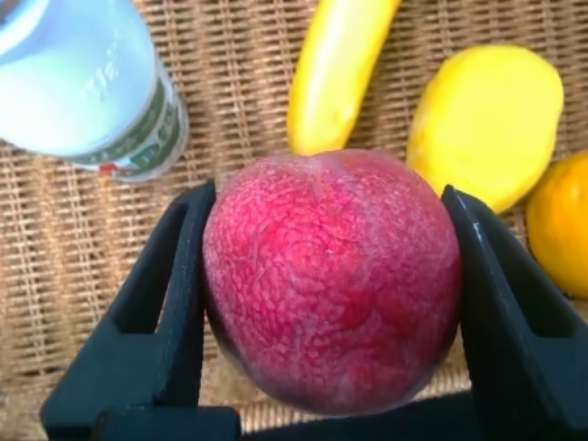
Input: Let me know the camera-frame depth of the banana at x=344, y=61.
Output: Around 18.9 cm.
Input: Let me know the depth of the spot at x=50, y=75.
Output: Around 9.0 cm.
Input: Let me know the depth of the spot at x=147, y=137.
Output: Around 13.6 cm.
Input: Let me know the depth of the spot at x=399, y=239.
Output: Around 9.1 cm.
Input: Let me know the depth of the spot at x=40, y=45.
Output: Around 8.2 cm.
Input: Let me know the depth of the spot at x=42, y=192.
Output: Around 20.7 cm.
